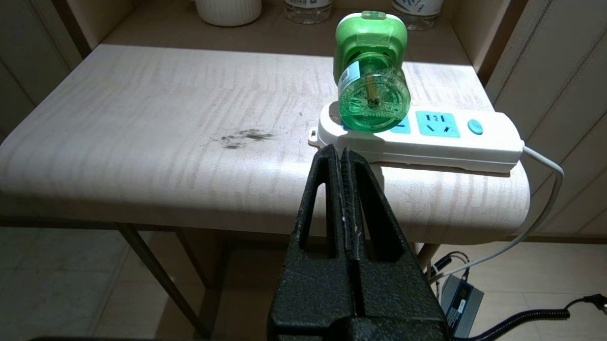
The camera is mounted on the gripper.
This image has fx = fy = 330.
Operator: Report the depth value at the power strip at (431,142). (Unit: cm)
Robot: The depth is 26.4 cm.
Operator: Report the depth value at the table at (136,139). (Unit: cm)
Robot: The depth is 31.0 cm.
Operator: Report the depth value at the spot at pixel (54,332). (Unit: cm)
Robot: The depth is 88.9 cm.
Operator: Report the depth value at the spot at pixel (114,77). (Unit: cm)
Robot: The depth is 37.3 cm.
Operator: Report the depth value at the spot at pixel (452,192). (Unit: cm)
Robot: The depth is 27.6 cm.
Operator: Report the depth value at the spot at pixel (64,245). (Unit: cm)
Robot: The depth is 105.8 cm.
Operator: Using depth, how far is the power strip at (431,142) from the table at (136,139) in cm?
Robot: 26.5 cm or so.
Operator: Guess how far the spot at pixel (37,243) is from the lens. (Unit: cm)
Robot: Close to 106.8 cm.
